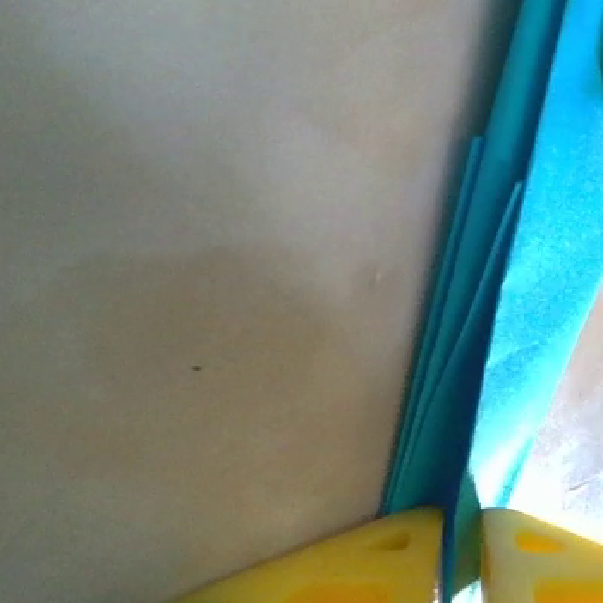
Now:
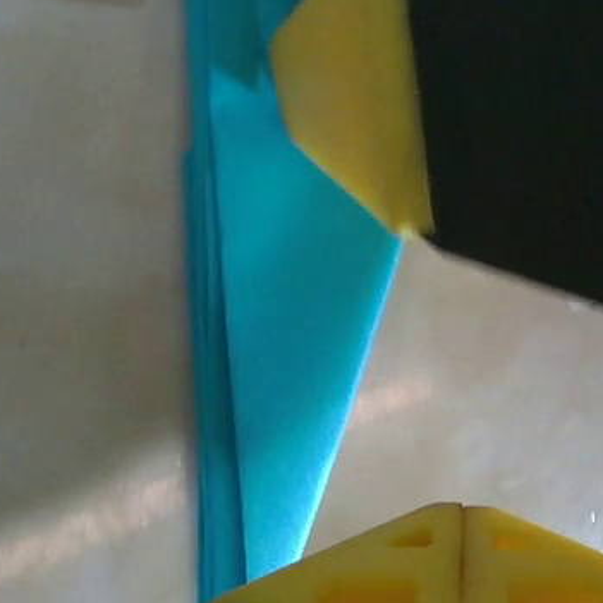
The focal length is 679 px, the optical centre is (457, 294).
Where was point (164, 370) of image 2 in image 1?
[346, 396]
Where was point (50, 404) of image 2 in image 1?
[210, 453]
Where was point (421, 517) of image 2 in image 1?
on the gripper
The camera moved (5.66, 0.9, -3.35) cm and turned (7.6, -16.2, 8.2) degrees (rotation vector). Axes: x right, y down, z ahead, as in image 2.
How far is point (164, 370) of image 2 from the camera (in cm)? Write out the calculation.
Same point in image 1: (346, 396)
Lens distortion: small
Without the rotation = (346, 396) rotated by (-7.6, 16.2, -8.2) degrees = (561, 492)
Shift in x = 561 - 164 = 397 px
Pixels from centre = 561 - 457 = 104 px
Depth = (focal length × move right - pixels from centre × move ahead) / shift = (679 × 5.66 - 104 × (-3.35)) / 397 = (3843.14 - (-348.4)) / 397 = 4191.54 / 397 = 10.6 cm
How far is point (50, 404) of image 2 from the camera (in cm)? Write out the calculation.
Same point in image 1: (210, 453)
Lens distortion: small
Without the rotation = (210, 453) rotated by (-7.6, 16.2, -8.2) degrees = (437, 560)
Shift in x = 437 - 50 = 387 px
Pixels from centre = 437 - 457 = -20 px
Depth = (focal length × move right - pixels from centre × move ahead) / shift = (679 × 5.66 - (-20) × (-3.35)) / 387 = (3843.14 - 67) / 387 = 3776.14 / 387 = 9.8 cm
